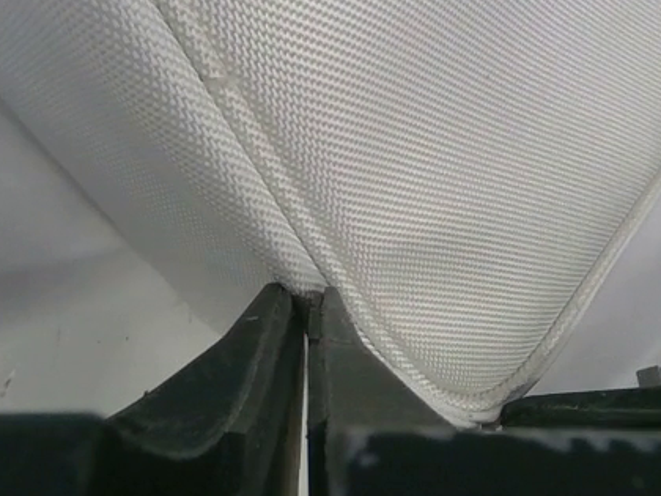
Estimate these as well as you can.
Q: For this image, determine the depth of pixel (48, 441). (Unit: mm)
A: roughly 33 mm
Q: What is the Euclidean distance between pixel (84, 63) and pixel (614, 32), in mm?
A: roughly 154 mm
Q: Identify whichever of pixel (594, 481) and pixel (513, 296) lies farther from the camera.
A: pixel (513, 296)
Q: I'd like the distance from the camera to pixel (63, 81). (Unit: mm)
A: roughly 134 mm
Q: Give me the depth of pixel (614, 32). (Unit: mm)
A: roughly 200 mm
Q: Along the viewing direction, how far away is pixel (180, 203), in mm?
A: roughly 146 mm
Q: Now find how far pixel (63, 81) is from pixel (594, 481). (Unit: mm)
A: roughly 129 mm
